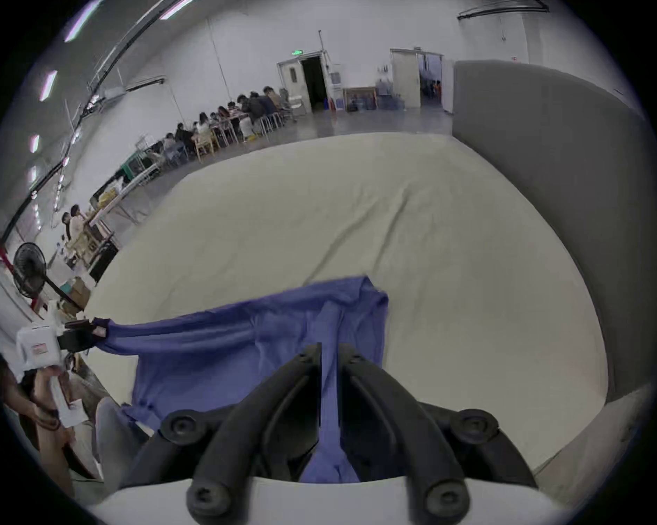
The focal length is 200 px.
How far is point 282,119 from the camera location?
177.32 inches

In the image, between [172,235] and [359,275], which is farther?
[172,235]

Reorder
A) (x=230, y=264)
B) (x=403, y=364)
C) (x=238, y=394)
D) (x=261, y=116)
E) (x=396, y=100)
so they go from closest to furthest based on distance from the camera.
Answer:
(x=238, y=394), (x=403, y=364), (x=230, y=264), (x=261, y=116), (x=396, y=100)

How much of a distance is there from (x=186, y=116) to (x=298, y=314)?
31.244ft

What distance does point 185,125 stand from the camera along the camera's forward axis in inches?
213.39

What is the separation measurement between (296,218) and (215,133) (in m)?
5.82

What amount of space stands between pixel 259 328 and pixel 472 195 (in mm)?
681

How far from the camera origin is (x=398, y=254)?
1.287ft

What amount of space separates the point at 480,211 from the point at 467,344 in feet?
1.28

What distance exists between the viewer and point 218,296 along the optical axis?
39.5 cm

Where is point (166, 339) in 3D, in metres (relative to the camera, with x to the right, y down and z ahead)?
(-0.350, 0.167, 0.313)

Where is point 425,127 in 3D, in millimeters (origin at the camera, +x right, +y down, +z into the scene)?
(2009, -2795, 3181)

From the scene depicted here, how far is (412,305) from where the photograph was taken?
0.32 m

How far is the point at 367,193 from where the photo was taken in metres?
0.56

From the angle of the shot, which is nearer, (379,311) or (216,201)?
(379,311)

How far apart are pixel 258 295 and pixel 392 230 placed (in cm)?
32.6

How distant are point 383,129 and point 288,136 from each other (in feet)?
6.35

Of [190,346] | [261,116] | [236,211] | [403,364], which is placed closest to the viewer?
[403,364]

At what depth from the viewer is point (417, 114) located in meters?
4.16

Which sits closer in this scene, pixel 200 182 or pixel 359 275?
pixel 359 275

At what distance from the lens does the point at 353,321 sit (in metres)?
0.31

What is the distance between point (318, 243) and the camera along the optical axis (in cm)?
44.8

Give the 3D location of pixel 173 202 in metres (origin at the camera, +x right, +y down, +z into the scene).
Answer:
(-0.926, -0.363, 0.915)
